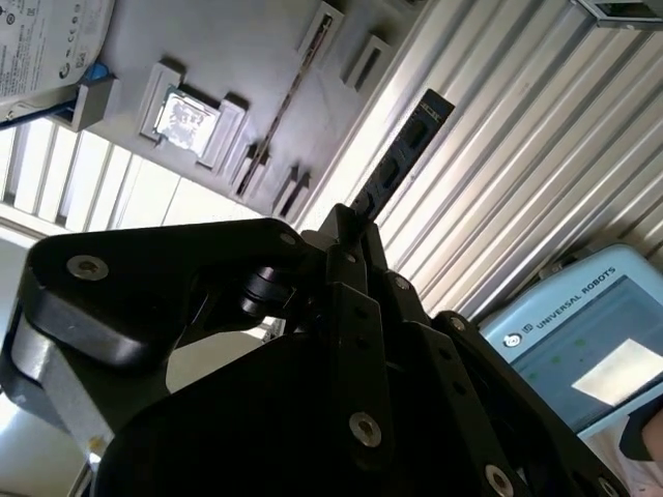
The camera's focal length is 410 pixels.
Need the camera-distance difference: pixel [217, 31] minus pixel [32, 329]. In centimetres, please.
19.9 centimetres

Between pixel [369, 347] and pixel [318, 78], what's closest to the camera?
pixel [369, 347]

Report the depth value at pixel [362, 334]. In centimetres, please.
8.4 centimetres

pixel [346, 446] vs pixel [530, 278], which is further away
pixel [530, 278]

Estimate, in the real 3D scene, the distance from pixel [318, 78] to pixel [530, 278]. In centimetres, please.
26.9 centimetres

